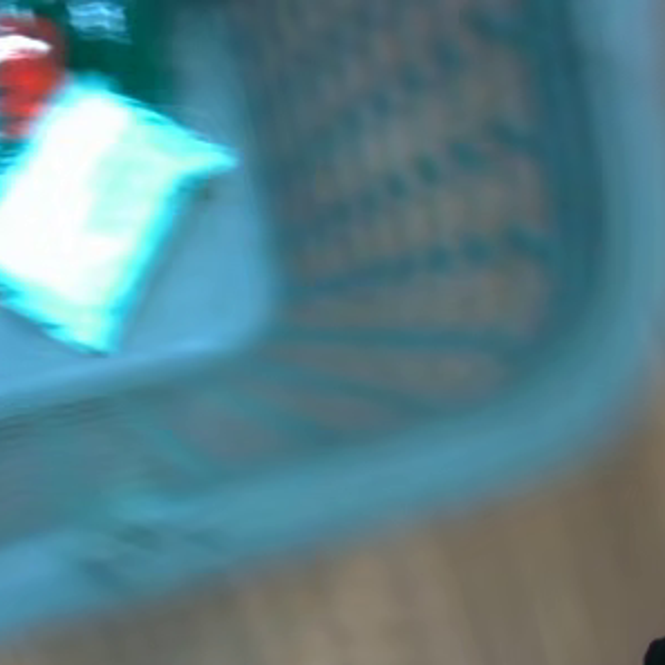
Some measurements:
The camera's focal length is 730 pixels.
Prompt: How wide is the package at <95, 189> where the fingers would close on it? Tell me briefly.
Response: The physical width of the package at <95, 189> comes out to 7.9 cm.

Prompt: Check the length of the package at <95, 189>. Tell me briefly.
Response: Taking its longest dimension, the package at <95, 189> measures about 12.0 cm.

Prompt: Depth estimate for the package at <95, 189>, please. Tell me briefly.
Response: From where the picture was taken, the package at <95, 189> is about 36.0 cm away.

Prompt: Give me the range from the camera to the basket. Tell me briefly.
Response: From the viewpoint of this photo, the basket is 25.8 cm away.

